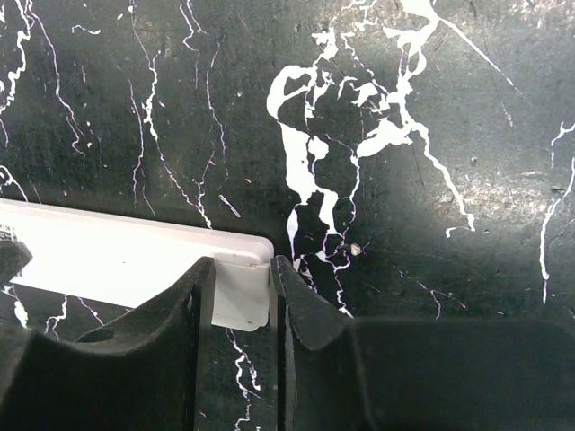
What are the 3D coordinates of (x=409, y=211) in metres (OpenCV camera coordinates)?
(0.045, -0.001, 0.150)

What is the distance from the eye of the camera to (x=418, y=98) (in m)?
0.14

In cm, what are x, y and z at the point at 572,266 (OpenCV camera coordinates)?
(10.2, 1.8, 14.5)

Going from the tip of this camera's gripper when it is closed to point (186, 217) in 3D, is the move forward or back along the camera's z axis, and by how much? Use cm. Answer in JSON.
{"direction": "forward", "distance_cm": 2.1}

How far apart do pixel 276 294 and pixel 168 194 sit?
83mm

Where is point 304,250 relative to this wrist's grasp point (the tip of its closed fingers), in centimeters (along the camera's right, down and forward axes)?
(2.5, -0.5, 1.5)

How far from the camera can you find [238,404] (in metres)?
0.20

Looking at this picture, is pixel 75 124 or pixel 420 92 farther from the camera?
pixel 75 124

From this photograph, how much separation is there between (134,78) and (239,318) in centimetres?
10.6

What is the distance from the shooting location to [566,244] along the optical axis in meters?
0.14

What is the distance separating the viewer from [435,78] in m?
0.13

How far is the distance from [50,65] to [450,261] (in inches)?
7.17

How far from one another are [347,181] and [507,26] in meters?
0.07

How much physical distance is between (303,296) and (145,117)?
0.10 meters

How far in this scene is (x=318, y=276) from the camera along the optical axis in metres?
0.17

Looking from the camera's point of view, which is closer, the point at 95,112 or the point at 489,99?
the point at 489,99

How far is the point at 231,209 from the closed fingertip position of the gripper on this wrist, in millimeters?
27

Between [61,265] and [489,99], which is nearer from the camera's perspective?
[489,99]

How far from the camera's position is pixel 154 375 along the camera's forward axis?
0.06 meters

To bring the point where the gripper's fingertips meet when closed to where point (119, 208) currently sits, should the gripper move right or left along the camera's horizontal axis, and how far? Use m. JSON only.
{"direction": "left", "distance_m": 0.059}

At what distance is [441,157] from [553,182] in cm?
3.7

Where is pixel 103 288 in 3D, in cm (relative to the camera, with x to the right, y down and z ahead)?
(-8.0, 3.2, 16.3)

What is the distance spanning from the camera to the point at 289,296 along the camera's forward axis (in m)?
0.10

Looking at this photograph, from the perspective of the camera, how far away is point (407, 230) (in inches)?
5.99

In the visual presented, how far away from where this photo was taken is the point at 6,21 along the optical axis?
0.510 feet
